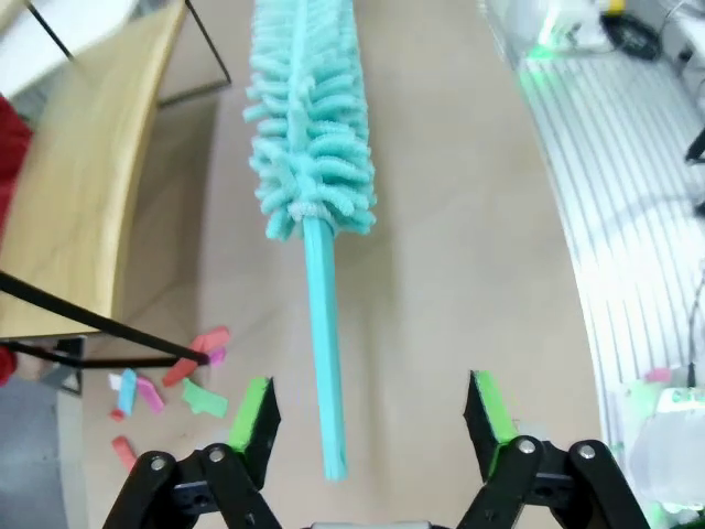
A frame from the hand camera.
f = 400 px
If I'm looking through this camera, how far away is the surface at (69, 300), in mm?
266 millimetres
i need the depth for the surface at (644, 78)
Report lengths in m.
0.608 metres
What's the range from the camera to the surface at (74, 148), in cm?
32.4 centimetres
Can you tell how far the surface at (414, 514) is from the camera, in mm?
326 millimetres
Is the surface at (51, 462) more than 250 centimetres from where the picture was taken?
Nope
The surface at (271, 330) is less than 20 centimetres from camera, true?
Nope
